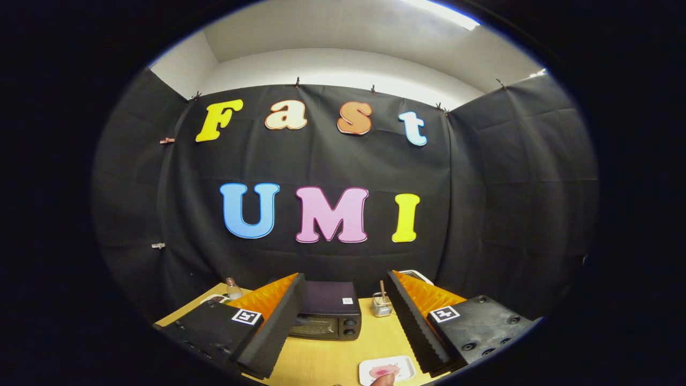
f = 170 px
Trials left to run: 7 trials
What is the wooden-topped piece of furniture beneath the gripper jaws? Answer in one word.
Table
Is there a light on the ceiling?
Yes, there is a bright light on the ceiling.
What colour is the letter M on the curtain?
The letter M is pink.
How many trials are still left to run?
7 trials
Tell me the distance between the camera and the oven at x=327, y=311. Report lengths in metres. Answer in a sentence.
Looking through the camera, the oven at x=327, y=311 is about 0.384 metres away.
